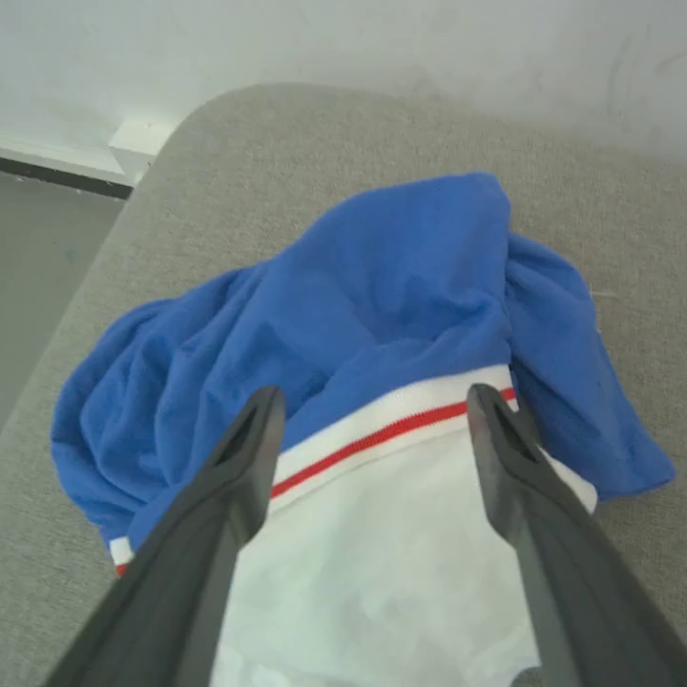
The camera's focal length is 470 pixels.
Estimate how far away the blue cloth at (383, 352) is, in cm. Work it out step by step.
Actual span ~ 25.9 cm
Endpoints: (66, 384), (596, 331)
Apparent span = sqrt((596 - 66)**2 + (384 - 331)**2) = 533 px
Depth = focal length * actual span / apparent span = 470 * 25.9 / 533 = 22.8 cm
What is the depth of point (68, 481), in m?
0.217
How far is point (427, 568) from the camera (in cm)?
15.5
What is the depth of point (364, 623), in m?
0.152
